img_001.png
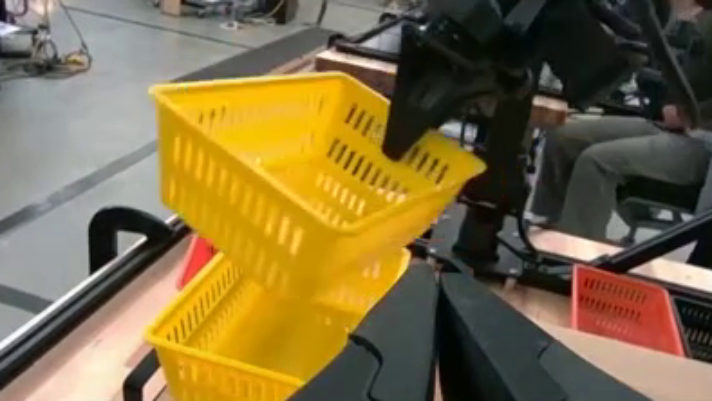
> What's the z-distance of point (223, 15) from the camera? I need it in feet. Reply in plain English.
About 19.3 ft.
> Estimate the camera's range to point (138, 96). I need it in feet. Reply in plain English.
About 12.4 ft.
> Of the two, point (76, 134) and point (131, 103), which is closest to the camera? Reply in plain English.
The nearer one is point (76, 134).
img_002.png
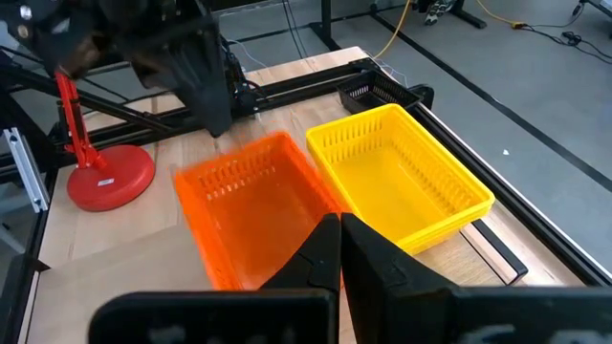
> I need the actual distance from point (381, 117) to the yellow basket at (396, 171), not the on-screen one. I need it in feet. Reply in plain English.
I'd say 0.2 ft.
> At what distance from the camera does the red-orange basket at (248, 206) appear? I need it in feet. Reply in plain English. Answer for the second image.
Roughly 1.2 ft from the viewpoint.
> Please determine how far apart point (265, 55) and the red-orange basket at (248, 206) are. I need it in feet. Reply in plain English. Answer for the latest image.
My estimate is 9.0 ft.
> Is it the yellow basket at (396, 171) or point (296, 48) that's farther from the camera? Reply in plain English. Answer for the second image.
Point (296, 48), I'd say.
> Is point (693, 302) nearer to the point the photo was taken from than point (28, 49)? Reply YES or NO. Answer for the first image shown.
YES
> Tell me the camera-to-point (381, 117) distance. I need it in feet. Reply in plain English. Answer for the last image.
1.2 ft from the camera.
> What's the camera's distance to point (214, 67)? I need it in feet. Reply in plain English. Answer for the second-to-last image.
I'd say 14.9 ft.
